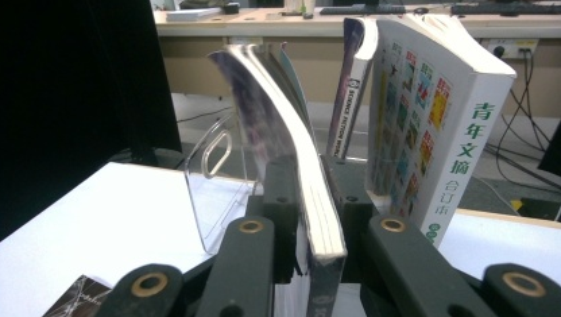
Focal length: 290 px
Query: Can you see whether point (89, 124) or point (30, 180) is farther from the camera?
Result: Point (89, 124).
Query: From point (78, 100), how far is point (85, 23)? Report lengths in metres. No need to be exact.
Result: About 0.3 metres.
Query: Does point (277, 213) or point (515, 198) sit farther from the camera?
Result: Point (515, 198).
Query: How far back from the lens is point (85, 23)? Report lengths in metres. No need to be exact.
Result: About 1.3 metres.
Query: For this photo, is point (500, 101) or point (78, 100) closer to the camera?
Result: Point (500, 101).
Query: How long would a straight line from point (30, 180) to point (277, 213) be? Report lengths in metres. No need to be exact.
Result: About 1.5 metres.
